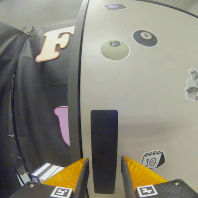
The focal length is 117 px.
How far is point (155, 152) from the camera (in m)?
0.152
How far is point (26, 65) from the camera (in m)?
0.611
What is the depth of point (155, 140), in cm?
15.1
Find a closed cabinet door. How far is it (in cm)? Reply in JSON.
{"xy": [160, 122], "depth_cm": 15.0}
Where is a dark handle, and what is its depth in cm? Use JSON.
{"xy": [104, 150], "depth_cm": 14.7}
